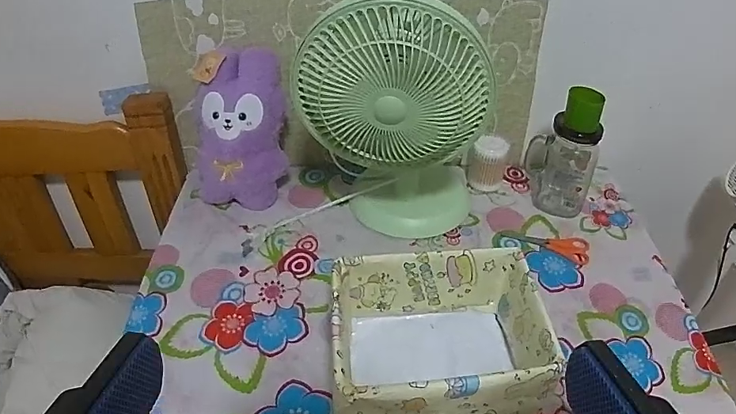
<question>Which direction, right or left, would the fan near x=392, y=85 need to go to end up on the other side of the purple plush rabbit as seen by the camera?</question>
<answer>left</answer>
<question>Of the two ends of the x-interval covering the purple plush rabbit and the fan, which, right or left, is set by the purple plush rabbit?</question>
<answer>left</answer>
